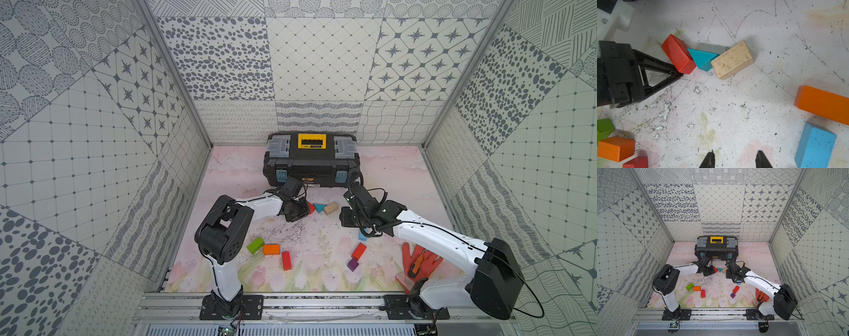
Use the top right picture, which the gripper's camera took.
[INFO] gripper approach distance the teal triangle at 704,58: 13 cm
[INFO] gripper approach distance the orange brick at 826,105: 7 cm
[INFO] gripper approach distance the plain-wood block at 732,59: 12 cm
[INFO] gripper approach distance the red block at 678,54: 15 cm
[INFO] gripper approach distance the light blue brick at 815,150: 5 cm
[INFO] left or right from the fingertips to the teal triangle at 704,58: left
